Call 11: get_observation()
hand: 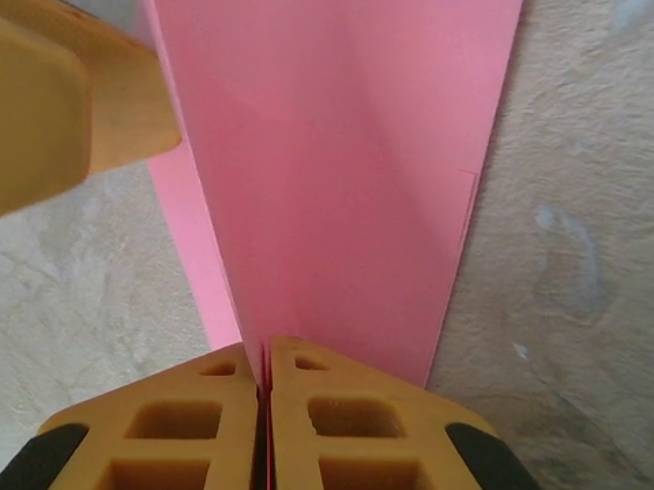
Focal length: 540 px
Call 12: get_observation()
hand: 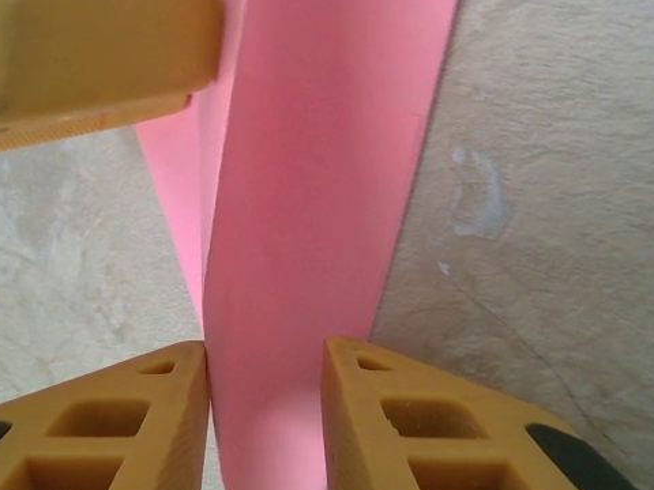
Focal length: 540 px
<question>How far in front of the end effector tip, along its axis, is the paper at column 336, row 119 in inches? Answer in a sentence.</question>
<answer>The approach-axis offset between the TCP and the paper at column 336, row 119 is 0.9 inches.</answer>
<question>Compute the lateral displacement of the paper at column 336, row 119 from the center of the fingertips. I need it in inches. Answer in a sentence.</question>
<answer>Measured left/right from the fingertips, the paper at column 336, row 119 sits 0.5 inches right.</answer>
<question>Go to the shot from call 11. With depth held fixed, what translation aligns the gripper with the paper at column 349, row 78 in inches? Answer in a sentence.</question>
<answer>You point straight at the paper at column 349, row 78 after moving 0.5 inches right and 1.8 inches up.</answer>
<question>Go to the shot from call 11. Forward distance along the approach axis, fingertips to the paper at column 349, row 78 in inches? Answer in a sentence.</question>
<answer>The remaining forward travel before the fingers are even with the paper at column 349, row 78 is 0.9 inches.</answer>
